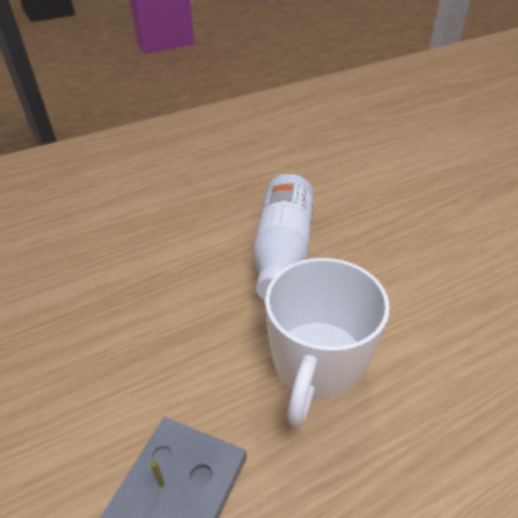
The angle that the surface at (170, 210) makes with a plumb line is 90°.
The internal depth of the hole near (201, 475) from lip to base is 0.006 m.
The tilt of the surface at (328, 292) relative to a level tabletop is 85°.
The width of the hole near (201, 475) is 0.015 m.
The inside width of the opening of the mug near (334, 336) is 0.079 m.
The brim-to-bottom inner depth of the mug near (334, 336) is 0.066 m.
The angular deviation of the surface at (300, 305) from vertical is 7°.
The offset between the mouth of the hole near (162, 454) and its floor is 0.003 m.
